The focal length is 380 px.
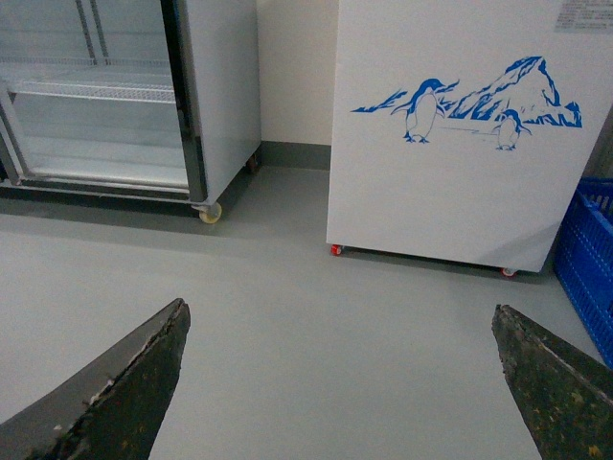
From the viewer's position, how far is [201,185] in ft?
3.029

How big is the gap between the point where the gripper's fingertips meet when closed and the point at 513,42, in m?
0.746

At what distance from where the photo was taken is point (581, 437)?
72mm

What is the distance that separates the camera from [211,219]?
109.1 centimetres

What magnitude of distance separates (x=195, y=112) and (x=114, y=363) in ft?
2.805

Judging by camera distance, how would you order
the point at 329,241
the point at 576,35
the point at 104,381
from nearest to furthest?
the point at 104,381 → the point at 576,35 → the point at 329,241

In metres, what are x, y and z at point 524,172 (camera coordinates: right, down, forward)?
(0.438, -0.126, 0.762)

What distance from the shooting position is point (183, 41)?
30.64 inches

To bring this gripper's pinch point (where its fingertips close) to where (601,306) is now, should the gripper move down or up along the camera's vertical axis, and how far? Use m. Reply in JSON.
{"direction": "down", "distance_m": 0.117}

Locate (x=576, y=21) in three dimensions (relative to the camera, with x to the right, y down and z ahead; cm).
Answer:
(44.4, -35.2, 62.4)

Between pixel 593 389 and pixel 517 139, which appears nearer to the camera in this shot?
pixel 593 389

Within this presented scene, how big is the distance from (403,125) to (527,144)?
9.37 inches

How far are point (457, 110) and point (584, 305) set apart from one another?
486 mm

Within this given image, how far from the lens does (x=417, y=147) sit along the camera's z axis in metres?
0.784

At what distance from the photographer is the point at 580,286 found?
2.631 feet

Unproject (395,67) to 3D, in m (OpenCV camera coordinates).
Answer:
(0.168, -0.317, 0.718)

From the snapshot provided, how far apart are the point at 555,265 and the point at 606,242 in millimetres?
187

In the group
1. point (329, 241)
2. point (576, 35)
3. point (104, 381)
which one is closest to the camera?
point (104, 381)

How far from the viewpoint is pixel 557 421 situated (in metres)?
0.077

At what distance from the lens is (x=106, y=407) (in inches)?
2.58

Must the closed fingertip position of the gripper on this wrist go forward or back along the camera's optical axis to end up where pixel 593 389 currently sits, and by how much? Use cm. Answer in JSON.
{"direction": "back", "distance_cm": 3.2}

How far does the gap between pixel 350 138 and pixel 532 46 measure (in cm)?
35.6

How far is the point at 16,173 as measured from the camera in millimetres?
1036

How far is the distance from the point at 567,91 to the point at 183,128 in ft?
2.515

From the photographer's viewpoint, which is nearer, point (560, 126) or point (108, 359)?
point (108, 359)

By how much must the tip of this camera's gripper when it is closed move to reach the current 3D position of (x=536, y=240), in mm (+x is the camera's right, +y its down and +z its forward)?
(496, -11, 730)
